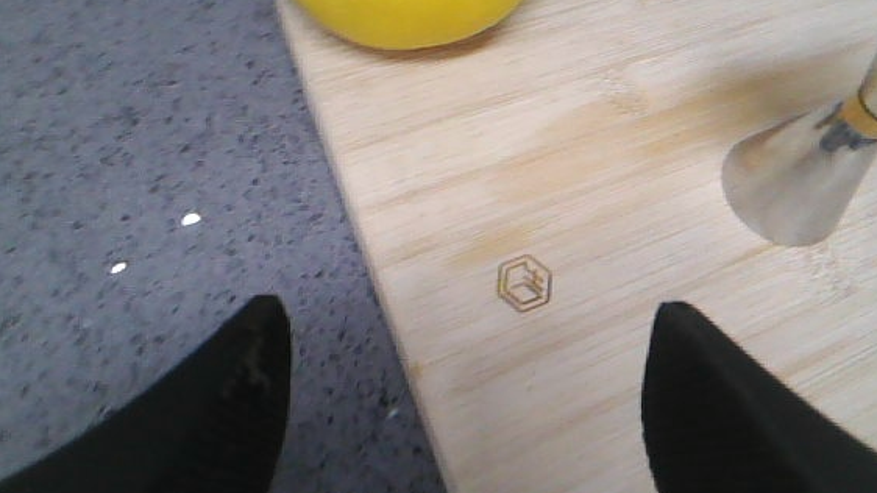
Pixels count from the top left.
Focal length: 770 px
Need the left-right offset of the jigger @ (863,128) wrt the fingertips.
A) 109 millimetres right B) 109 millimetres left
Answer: A
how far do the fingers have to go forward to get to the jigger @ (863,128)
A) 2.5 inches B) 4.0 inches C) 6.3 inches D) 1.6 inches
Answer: B
